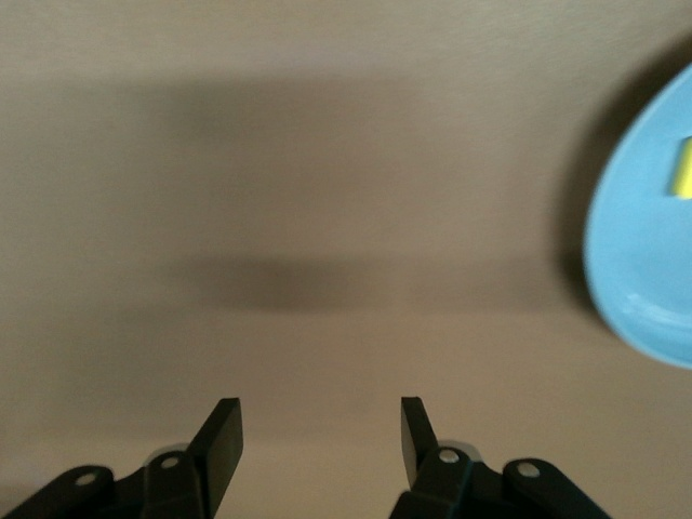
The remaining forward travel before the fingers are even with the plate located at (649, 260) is 3in.
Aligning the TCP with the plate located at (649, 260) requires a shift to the right.
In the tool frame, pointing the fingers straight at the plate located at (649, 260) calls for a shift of 7in to the right and 2in up.
